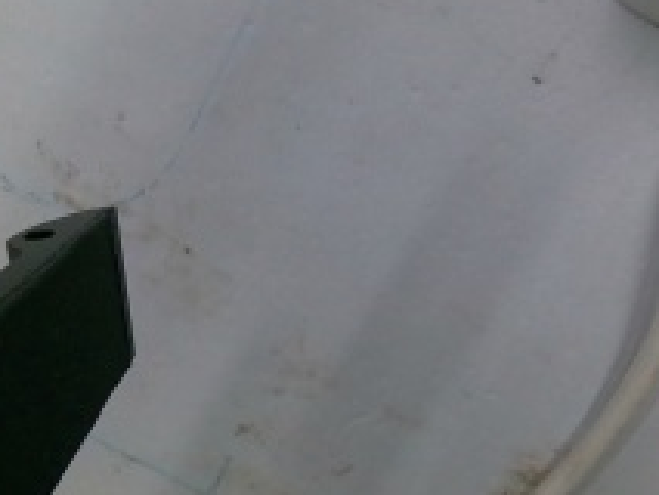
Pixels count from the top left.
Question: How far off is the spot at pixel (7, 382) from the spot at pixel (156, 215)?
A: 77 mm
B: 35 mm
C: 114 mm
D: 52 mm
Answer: C

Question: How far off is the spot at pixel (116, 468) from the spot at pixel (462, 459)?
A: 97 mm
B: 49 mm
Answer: A

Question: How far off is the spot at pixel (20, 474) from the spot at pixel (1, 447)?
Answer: 5 mm

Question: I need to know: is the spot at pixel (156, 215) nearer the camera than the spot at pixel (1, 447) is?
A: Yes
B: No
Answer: B

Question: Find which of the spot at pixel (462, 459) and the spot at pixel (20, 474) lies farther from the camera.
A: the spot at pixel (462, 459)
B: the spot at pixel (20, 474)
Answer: A

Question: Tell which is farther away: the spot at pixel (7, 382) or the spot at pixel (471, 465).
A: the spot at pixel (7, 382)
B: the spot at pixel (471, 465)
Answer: B

